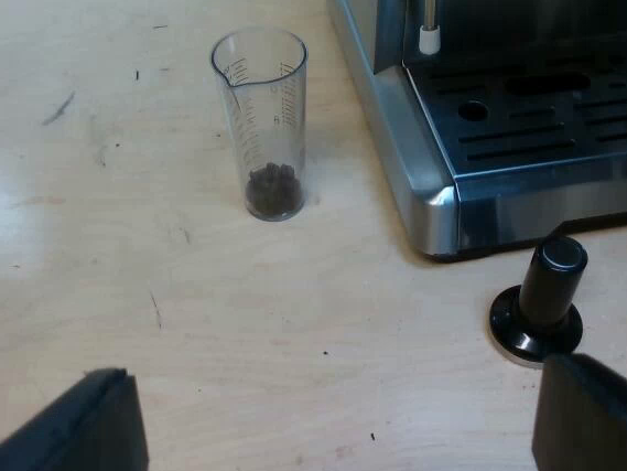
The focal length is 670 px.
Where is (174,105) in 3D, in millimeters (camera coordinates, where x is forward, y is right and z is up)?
(521, -107, 100)

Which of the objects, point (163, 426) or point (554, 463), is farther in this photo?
point (163, 426)

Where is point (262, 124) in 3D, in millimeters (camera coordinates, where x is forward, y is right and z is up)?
(372, -28, 62)

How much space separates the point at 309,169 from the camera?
1.547 ft

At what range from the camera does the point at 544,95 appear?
1.410ft

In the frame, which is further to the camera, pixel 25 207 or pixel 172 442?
pixel 25 207

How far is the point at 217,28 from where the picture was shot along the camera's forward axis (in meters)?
0.590

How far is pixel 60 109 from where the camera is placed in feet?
1.710

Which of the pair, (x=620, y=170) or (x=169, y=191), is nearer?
(x=620, y=170)

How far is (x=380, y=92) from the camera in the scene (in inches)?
17.45

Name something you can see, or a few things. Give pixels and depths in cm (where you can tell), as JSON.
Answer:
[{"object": "measuring glass", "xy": [260, 124]}, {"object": "espresso machine", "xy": [441, 201], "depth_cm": 37.6}, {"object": "tamper", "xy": [540, 302], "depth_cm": 34.2}, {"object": "pale wooden table", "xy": [121, 267], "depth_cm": 41.8}, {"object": "slotted drip tray", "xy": [557, 129], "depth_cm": 40.7}]

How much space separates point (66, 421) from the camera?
9.4 cm

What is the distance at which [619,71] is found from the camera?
443 millimetres

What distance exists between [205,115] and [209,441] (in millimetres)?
263

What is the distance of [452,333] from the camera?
14.94 inches

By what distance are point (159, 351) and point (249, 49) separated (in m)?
0.180

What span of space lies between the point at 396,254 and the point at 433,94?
10.6cm

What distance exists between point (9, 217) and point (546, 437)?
415 millimetres
